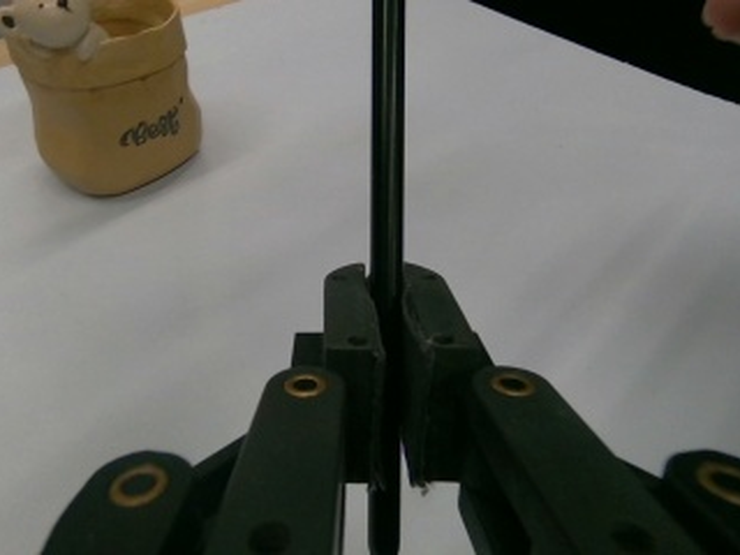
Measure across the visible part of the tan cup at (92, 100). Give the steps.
Real span ≈ 7.6 cm
Opposite edges: (34, 118), (187, 73)
Span in the image = √((187 − 34)² + (118 − 73)²) = 159 px
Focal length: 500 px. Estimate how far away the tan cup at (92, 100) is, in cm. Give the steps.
Distance = focal length × real span ÷ span in the image = 500 × 7.6 ÷ 159 = 23.9 cm
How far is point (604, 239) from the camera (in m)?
0.26
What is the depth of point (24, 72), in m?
0.22
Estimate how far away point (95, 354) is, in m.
0.20
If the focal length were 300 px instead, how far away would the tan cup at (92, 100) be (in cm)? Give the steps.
Distance = focal length × real span ÷ span in the image = 300 × 7.6 ÷ 159 = 14.3 cm
